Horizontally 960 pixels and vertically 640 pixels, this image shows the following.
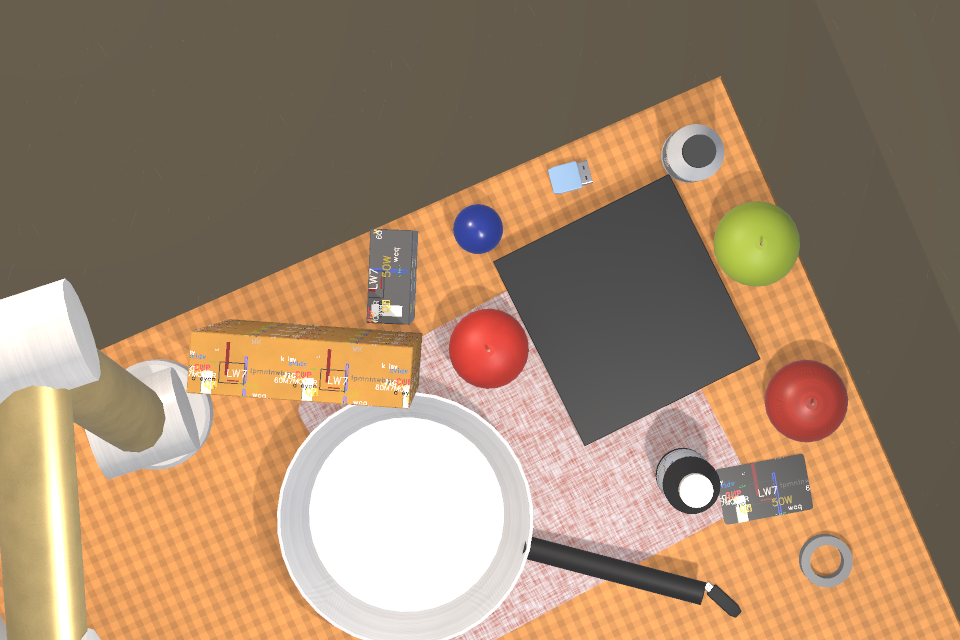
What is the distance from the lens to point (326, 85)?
321.8 centimetres

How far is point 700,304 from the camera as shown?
7.464ft

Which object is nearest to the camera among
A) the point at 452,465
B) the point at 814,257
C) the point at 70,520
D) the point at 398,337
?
the point at 70,520

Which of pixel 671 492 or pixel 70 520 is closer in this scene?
pixel 70 520

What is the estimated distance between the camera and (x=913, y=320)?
10.590 ft

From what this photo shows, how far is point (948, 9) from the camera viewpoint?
3.21m

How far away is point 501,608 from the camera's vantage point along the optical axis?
7.579ft

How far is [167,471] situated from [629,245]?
0.49 m

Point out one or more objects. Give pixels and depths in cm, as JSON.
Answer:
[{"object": "box", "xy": [305, 363], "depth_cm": 199.5}, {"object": "pan", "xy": [421, 524], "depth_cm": 230.3}]

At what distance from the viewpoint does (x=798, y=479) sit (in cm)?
230.5

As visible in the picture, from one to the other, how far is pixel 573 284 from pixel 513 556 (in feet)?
0.86

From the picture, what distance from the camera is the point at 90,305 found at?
10.592 feet

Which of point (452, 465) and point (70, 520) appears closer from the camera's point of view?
point (70, 520)

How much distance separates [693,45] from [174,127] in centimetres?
69.9

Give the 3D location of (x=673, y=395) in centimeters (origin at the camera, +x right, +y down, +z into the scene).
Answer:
(18.2, 7.1, 227.8)

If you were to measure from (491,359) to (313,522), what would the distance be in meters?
0.24

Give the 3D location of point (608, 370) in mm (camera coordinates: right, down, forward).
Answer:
(121, 48, 2277)

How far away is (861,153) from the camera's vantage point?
3220 millimetres
